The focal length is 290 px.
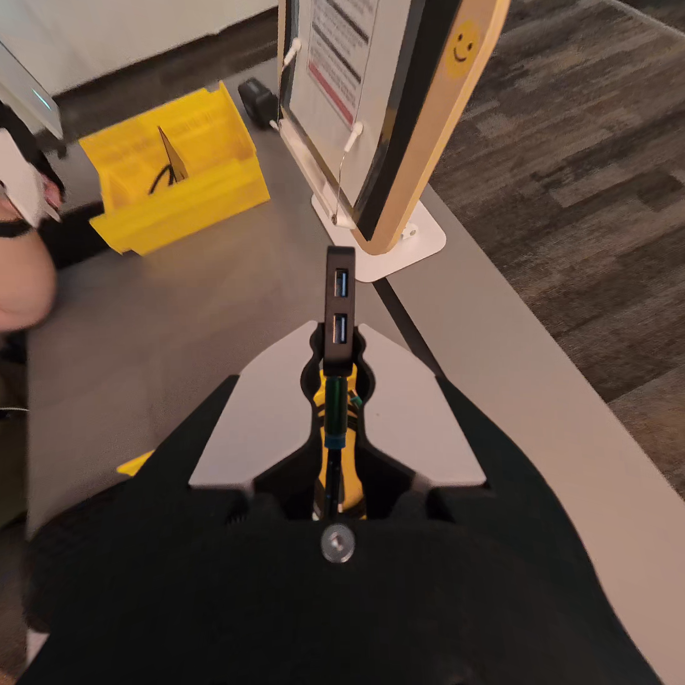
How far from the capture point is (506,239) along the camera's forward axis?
1284mm

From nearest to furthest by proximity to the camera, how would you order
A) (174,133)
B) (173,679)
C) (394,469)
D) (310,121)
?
(173,679), (394,469), (310,121), (174,133)

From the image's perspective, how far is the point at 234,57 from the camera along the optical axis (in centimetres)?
207.8

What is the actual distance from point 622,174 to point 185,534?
2.009 m

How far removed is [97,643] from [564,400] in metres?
0.459

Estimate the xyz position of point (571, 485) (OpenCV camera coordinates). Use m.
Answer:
(0.267, 0.167, 0.336)

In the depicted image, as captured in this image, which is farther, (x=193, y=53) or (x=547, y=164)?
(x=193, y=53)

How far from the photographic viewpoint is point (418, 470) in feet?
0.217

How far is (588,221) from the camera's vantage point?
126.7cm

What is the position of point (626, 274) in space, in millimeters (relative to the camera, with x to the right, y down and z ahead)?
(1146, -276, 1160)

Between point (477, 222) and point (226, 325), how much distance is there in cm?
130.1

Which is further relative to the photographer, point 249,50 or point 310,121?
point 249,50

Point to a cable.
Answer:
(336, 415)

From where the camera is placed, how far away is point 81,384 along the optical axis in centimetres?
45.6

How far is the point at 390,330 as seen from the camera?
429mm

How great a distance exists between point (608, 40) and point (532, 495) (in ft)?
9.358

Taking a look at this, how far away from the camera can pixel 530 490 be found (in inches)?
2.45

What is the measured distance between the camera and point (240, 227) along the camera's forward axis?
53.4 cm

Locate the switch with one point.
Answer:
[339,308]
